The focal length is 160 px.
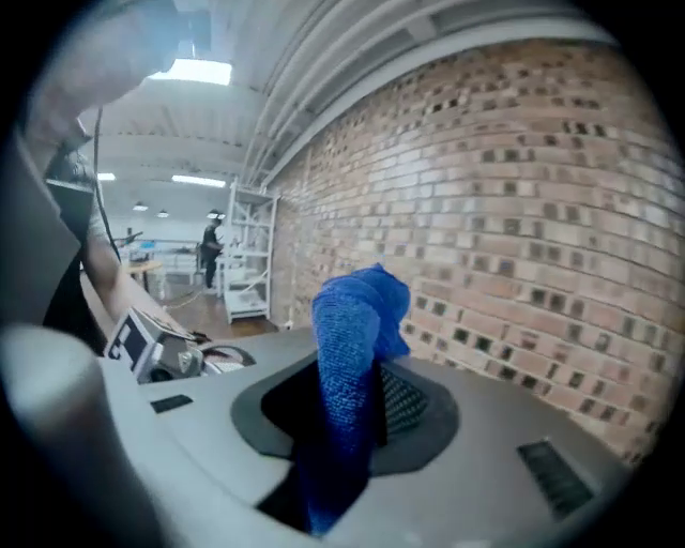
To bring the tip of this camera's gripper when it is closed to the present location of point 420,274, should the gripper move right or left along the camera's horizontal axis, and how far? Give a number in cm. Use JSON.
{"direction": "right", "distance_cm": 29.9}

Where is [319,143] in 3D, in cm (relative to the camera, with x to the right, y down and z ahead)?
(-22.4, -119.9, 127.6)

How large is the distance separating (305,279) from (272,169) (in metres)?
2.780

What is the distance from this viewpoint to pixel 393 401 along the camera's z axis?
0.072 m

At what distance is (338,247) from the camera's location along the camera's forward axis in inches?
39.02

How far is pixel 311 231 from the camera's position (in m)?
1.285

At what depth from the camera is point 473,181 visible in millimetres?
410

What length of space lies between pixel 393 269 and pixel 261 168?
137.66 inches

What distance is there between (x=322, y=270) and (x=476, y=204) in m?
0.955

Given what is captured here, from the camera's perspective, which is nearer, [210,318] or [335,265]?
[335,265]

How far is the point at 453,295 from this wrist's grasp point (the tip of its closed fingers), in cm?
53.0

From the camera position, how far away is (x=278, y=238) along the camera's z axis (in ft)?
6.766

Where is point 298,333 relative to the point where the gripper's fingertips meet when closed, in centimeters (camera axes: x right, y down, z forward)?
(-25.7, 31.0, 78.3)

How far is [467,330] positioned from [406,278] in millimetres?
293

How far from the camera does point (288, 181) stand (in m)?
1.909

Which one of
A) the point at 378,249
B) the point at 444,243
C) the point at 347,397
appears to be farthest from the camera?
the point at 378,249

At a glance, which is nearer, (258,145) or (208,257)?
(258,145)

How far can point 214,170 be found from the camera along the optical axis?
2.871 m

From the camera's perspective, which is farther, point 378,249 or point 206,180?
point 206,180

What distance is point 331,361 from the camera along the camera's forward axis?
85 millimetres

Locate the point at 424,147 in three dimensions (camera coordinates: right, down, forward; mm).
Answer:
(341, -524, 537)

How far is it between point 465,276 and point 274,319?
91.40 inches

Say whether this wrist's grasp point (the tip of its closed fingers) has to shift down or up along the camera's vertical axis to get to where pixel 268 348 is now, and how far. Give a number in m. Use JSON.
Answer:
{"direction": "down", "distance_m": 0.323}

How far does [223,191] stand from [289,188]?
121.87 inches

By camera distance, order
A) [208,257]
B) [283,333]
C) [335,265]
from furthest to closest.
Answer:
1. [208,257]
2. [335,265]
3. [283,333]

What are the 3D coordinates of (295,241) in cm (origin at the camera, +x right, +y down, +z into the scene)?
(-47.6, -30.3, 156.9)

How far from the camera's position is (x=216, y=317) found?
6.877 feet
